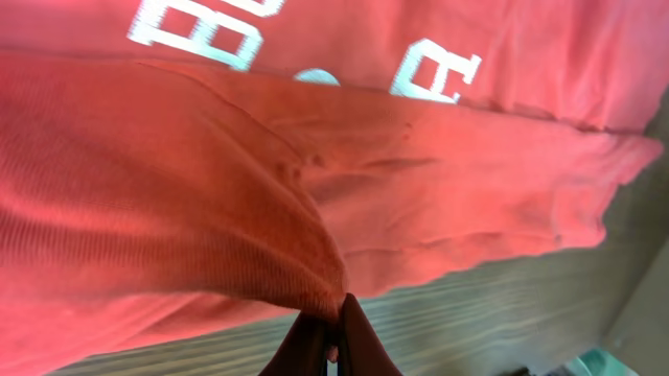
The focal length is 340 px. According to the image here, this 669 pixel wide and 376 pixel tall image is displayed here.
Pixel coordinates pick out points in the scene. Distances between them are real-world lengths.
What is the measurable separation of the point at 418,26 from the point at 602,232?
1.282 feet

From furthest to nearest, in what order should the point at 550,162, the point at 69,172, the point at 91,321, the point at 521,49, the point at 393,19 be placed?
the point at 550,162 > the point at 521,49 > the point at 393,19 > the point at 91,321 > the point at 69,172

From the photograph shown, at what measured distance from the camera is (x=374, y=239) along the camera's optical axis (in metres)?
0.210

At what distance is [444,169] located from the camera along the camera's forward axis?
0.213 meters

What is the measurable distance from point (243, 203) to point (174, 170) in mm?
28

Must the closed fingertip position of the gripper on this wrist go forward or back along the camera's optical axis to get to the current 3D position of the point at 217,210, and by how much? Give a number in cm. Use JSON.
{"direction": "forward", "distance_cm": 3.5}

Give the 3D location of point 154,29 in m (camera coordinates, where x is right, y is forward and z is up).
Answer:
(-0.062, 0.115, 0.055)

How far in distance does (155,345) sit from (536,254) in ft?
1.145

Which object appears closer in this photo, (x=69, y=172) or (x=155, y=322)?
(x=69, y=172)

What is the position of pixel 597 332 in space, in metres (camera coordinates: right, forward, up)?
(0.548, 0.700, -0.300)

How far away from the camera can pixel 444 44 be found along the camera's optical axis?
7.17 inches

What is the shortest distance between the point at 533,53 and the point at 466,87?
0.069 metres

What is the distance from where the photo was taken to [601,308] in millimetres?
627

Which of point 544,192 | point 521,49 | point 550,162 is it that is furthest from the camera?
point 544,192

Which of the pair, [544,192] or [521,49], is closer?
[521,49]

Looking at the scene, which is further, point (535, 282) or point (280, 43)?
point (535, 282)

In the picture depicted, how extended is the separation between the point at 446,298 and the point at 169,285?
247mm

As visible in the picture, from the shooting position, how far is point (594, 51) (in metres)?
0.255

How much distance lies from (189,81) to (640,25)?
1.173 ft

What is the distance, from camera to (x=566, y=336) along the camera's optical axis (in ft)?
1.896

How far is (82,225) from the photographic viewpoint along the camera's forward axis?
111 millimetres

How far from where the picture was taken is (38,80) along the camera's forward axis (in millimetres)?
104

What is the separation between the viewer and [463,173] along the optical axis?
0.226 metres

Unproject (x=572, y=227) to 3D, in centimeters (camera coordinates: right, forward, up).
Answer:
(25.7, 36.5, -4.1)

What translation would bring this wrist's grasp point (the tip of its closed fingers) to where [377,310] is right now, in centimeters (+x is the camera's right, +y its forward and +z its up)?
(3.3, 16.1, -5.8)

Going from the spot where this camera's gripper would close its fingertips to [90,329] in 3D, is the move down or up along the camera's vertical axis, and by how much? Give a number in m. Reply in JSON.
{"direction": "down", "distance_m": 0.021}

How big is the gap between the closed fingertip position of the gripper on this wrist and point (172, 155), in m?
0.080
